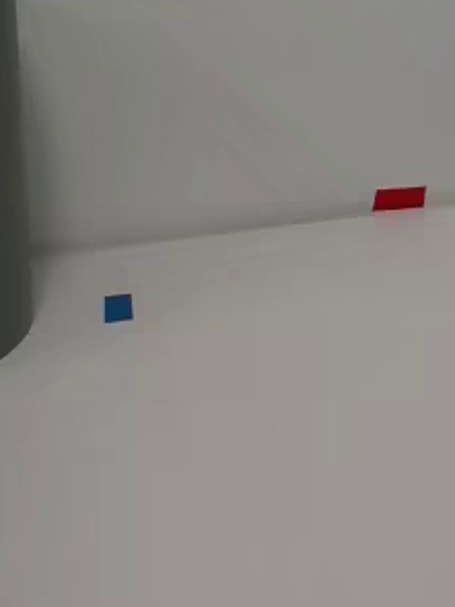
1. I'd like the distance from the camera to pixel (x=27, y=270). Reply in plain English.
Estimated at 51 cm.
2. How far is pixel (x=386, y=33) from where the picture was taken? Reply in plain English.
That's 60 cm.
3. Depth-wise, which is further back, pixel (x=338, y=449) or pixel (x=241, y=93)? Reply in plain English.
My answer is pixel (x=241, y=93).
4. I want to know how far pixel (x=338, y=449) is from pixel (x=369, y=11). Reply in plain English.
My estimate is 35 cm.
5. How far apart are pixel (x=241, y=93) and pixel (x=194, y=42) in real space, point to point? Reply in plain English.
approx 5 cm
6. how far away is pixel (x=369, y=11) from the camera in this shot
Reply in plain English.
I'd estimate 59 cm.
